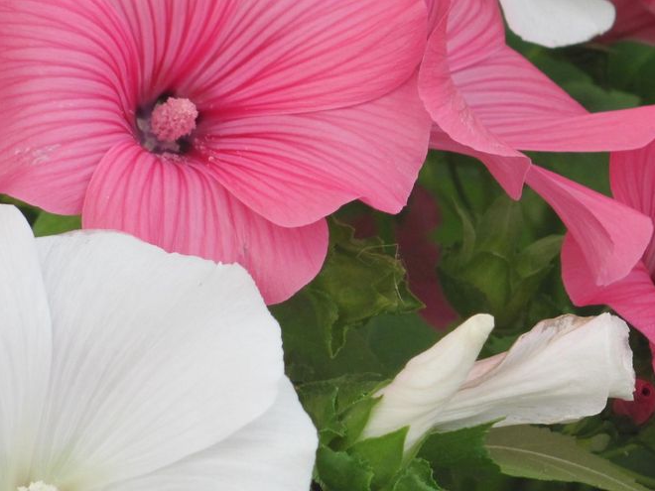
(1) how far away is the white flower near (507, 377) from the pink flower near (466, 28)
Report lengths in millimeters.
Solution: Approximately 75 millimeters.
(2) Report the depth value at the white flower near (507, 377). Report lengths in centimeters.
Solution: Depth: 34.9 centimeters.
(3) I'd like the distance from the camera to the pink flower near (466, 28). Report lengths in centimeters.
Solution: 39.7 centimeters, roughly.
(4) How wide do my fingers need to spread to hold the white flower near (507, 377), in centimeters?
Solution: Maybe 1.7 centimeters.
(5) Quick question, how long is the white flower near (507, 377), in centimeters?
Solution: 4.1 centimeters.
